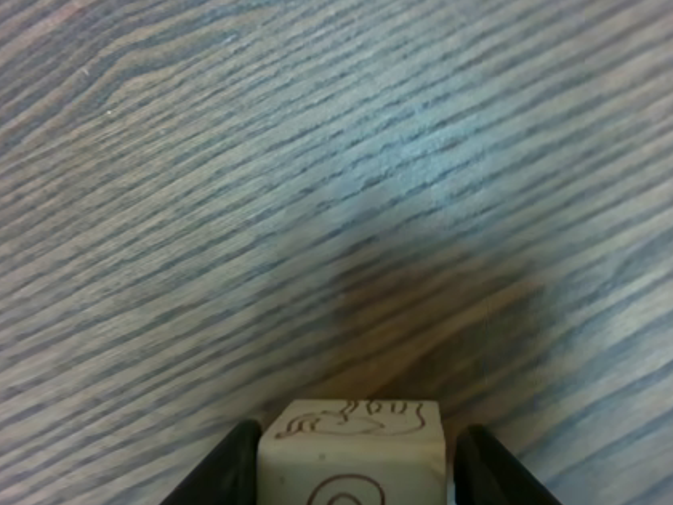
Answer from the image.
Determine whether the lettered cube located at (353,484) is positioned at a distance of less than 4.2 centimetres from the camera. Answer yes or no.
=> no
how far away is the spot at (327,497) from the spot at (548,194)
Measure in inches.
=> 2.9 inches
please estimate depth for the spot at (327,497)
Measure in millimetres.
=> 77 millimetres
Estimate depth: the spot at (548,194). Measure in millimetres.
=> 106 millimetres
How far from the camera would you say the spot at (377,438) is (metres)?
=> 0.081 metres
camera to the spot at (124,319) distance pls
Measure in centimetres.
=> 11.9 centimetres
